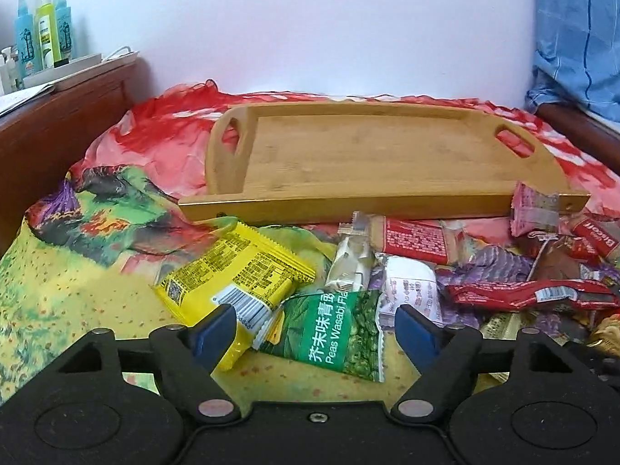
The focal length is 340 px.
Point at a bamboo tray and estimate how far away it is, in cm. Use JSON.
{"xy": [306, 162], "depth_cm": 32.0}
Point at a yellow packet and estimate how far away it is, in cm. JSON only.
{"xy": [247, 271], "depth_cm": 20.3}
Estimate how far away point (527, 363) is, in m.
0.07
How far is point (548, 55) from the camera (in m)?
0.57
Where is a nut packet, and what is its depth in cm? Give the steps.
Location: (331, 331)
Edge pixels: (257, 336), (383, 336)
Size in pixels = 383 - 257 = 126 px
Actual size: about 6.8 cm
Distance = focal length * actual size / size in pixels = 340 * 6.8 / 126 = 18.3 cm
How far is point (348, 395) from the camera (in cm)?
15.7
